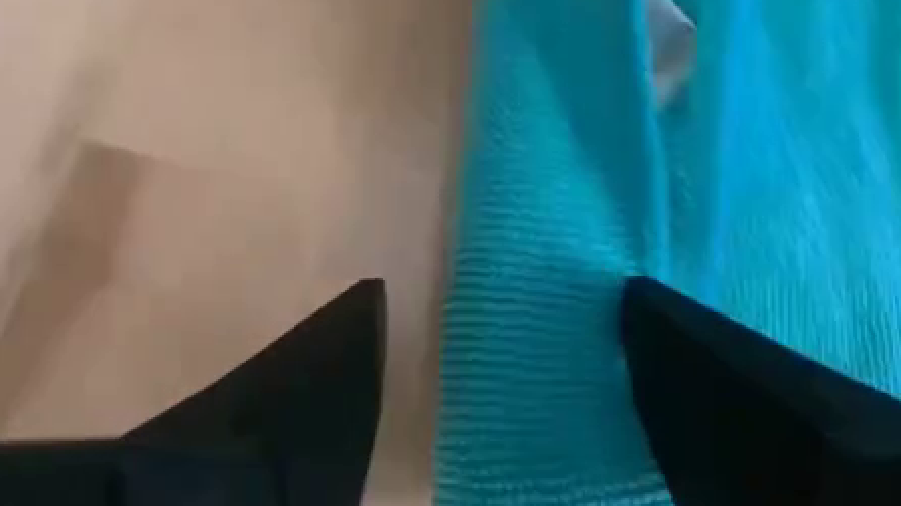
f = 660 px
| finger-to-teal towel at pixel (845,192) gap (millimeters) | 77 |
